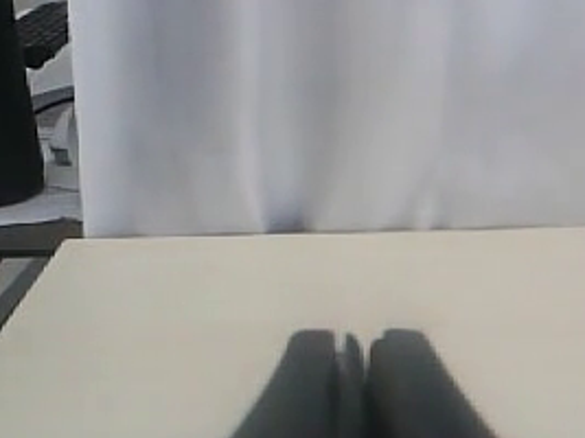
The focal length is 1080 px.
Prompt: What's the distance from my viewpoint to the spot at (180,239)?
Response: approx. 72.5 cm

Prompt: Let me know whether the spot at (434,86) is farther from the camera than 50 cm. Return a boolean.
Response: true

Prompt: How far is the spot at (257,134) from the spot at (583,248)?
Response: approx. 21.9 cm

Prompt: Which one's nearer, the spot at (257,134) or the spot at (270,349)?
Response: the spot at (270,349)

